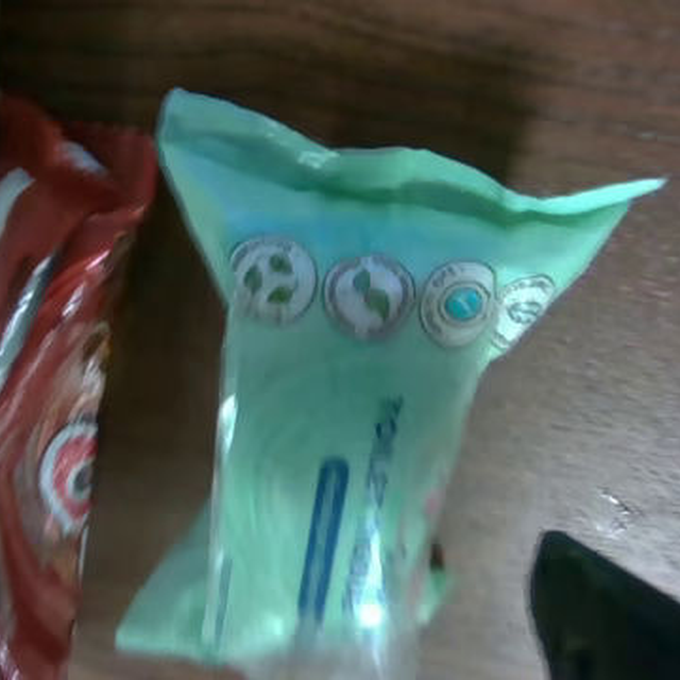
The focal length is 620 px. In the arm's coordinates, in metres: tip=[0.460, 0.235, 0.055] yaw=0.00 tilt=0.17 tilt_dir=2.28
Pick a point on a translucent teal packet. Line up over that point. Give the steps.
Translucent teal packet: pixel (391, 265)
Where the gripper would land: (266, 516)
Offset right in the picture ≈ 0.019 m
Offset up in the picture ≈ 0.044 m
Picture right, in the arm's axes = (cos(yaw), sin(yaw)) = (cos(0.00), sin(0.00)) = (1.000, 0.000)
Picture up, in the arm's axes = (-sin(yaw), cos(yaw)) = (0.000, 1.000)
Move = offset right × picture right + offset up × picture up = 0.019 × (1.000, 0.000) + 0.044 × (0.000, 1.000) = (0.019, 0.044) m
New position = tip + move = (0.460, 0.235) + (0.019, 0.044) = (0.479, 0.279) m
Length of the move = √(0.019² + 0.044²) = 0.048 m
Lined up already (within 0.02 m)? 0.048 ≥ 0.02, so no
